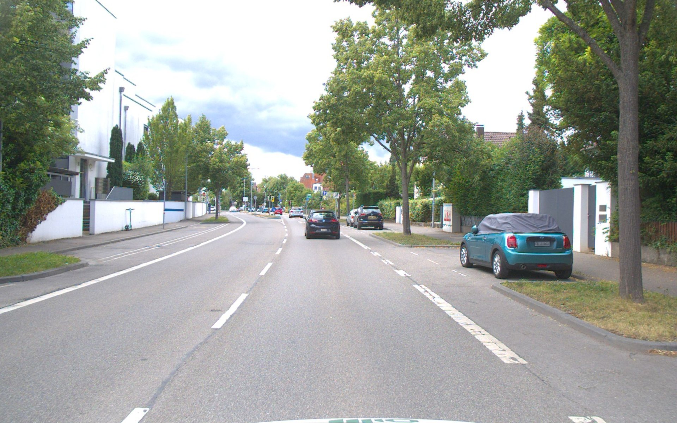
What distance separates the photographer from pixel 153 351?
6.12 meters

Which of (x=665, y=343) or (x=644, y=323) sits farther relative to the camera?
(x=644, y=323)

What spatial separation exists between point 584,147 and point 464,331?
10108 mm

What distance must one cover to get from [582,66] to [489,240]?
16.2 feet

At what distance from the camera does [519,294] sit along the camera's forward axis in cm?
987

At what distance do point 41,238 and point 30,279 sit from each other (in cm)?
1018

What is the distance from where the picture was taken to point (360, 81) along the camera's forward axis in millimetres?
27852

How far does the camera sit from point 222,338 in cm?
675

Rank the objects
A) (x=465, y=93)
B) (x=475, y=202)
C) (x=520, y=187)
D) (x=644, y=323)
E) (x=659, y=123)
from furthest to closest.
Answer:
(x=475, y=202) → (x=465, y=93) → (x=520, y=187) → (x=659, y=123) → (x=644, y=323)

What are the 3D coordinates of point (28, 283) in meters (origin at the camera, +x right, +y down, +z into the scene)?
(-6.52, 1.49, 11.75)

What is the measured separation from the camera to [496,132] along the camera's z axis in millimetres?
64122

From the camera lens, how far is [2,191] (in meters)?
17.8

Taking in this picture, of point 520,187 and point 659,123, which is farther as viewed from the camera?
point 520,187

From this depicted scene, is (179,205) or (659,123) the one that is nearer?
(659,123)

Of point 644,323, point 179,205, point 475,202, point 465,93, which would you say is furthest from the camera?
point 179,205

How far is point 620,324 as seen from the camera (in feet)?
23.7

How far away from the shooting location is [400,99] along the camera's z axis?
2796 centimetres

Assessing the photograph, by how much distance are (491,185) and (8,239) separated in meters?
19.8

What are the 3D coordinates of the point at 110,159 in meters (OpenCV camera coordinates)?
(-13.93, -2.78, 33.93)

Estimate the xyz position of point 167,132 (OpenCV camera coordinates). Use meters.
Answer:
(-15.63, -6.39, 50.45)

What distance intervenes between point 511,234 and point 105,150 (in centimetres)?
3033

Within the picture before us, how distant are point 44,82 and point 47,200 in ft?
27.4

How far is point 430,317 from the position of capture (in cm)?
814
